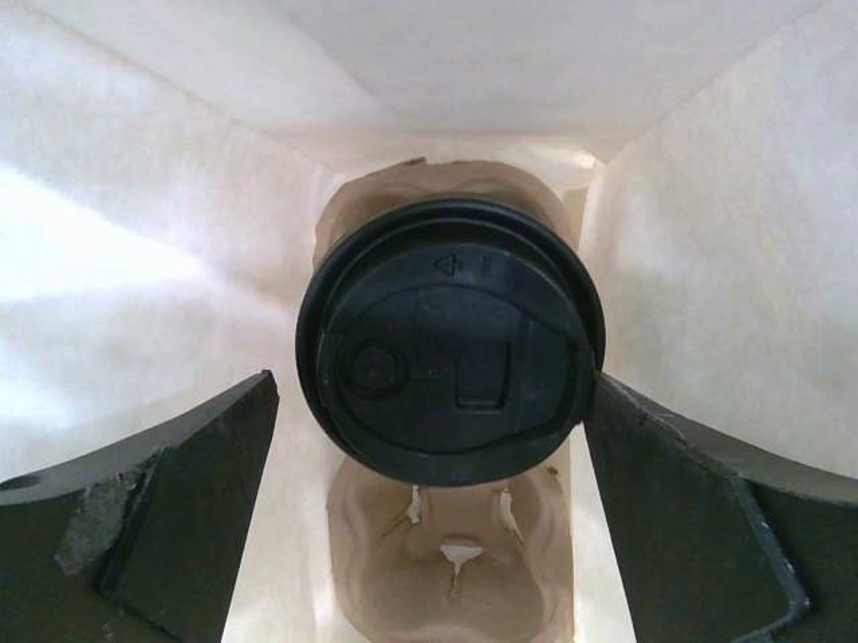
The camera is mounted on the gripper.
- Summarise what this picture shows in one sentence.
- A cup with a black plastic lid sits in a brown molded carrier inside a pale paper-like bag, seen from above between two dark gripper fingers.
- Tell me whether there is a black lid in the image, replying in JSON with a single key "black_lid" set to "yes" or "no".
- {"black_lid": "yes"}
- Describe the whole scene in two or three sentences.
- The view looks down into a pale, paper-like bag holding a brown molded carrier. A cup with a round black lid stands in the far part of the carrier, while the nearer part is empty. Two dark gripper fingers reach in from the lower left and lower right, and bright light falls on the left wall.
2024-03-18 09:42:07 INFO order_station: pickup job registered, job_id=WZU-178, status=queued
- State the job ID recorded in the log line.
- WZU-178
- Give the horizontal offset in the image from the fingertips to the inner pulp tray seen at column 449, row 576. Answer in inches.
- It's 0.5 inches right.
